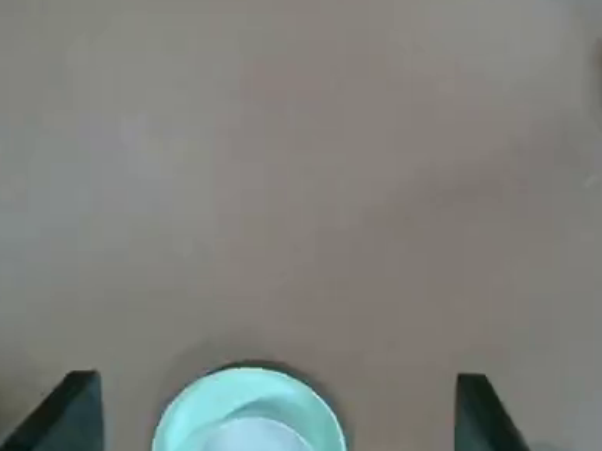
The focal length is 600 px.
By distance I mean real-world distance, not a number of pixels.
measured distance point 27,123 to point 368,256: 346mm
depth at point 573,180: 563mm
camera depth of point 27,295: 589mm
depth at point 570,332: 585mm
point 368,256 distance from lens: 577mm
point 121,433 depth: 608mm
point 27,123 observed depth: 564mm
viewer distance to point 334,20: 545mm
